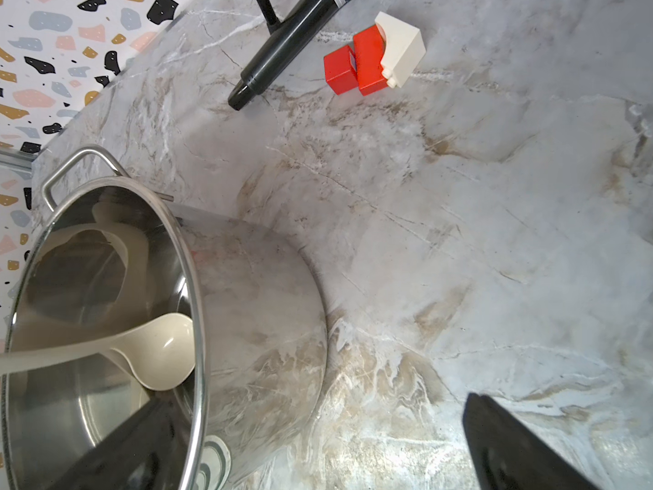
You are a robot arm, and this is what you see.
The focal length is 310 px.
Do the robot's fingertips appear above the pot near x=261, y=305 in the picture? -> No
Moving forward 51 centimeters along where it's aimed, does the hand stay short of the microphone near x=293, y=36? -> No
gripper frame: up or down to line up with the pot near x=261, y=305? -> down
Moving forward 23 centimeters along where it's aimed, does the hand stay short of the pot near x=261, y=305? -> No
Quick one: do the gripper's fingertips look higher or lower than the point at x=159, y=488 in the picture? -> Higher
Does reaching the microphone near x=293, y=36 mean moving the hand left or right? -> left
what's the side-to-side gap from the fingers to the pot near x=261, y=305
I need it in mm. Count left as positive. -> 45
